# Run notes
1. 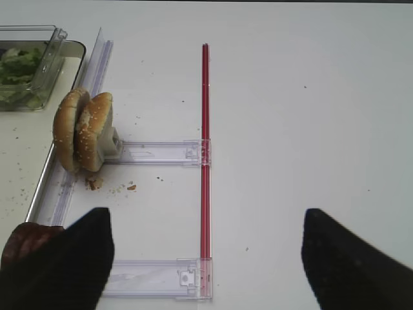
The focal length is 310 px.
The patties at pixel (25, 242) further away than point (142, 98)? no
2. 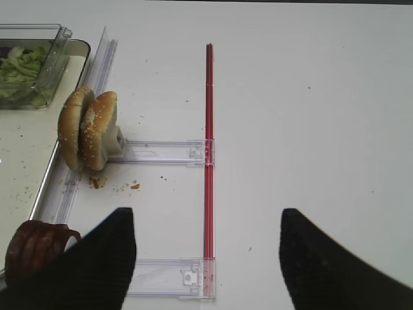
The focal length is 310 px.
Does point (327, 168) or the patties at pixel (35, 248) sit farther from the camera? point (327, 168)
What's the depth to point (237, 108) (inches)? 17.9
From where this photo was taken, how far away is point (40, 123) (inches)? 16.9
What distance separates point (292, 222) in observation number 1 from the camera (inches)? 13.9
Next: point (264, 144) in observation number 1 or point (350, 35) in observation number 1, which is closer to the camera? point (264, 144) in observation number 1
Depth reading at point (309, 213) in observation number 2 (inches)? 14.2
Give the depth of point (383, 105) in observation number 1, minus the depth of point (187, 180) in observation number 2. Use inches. 3.2
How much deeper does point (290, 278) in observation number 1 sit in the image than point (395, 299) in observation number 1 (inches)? 10.0
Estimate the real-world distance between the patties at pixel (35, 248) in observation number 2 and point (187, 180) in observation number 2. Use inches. 6.8
